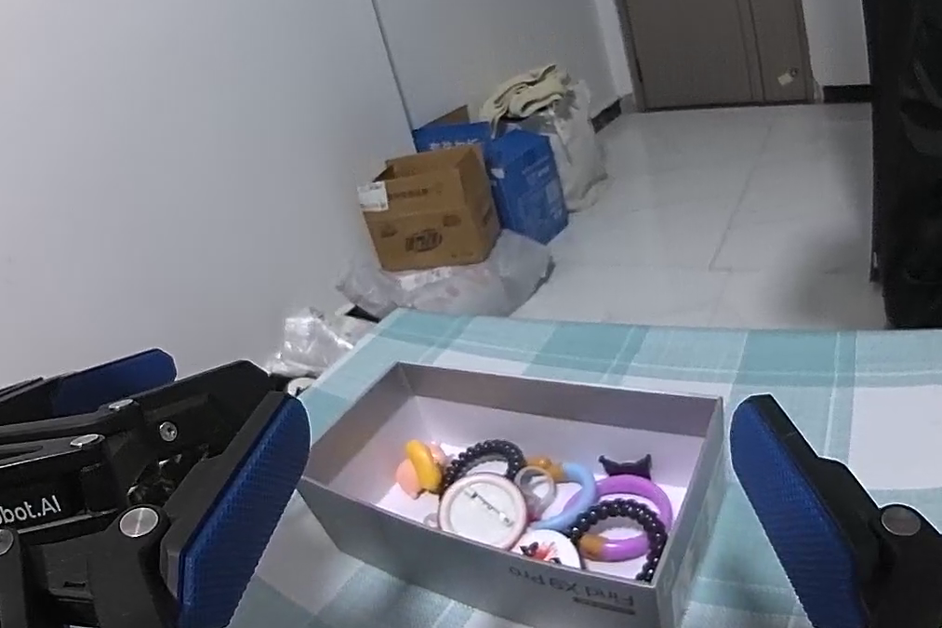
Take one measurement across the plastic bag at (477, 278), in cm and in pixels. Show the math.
True span ≈ 46.3 cm
Opposite edges: (353, 302), (550, 264)
Span in the image = sqrt((550 - 353)^2 + (302 - 264)^2) = 201 px
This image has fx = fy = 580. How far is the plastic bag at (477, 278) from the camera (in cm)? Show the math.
Depth = focal length * true span / span in the image = 580 * 46.3 / 201 = 133.6 cm
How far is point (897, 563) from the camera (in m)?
0.056
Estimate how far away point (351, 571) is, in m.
0.247
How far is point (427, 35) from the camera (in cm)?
152.5
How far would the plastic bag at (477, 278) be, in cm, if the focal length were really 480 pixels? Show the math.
Depth = focal length * true span / span in the image = 480 * 46.3 / 201 = 110.6 cm
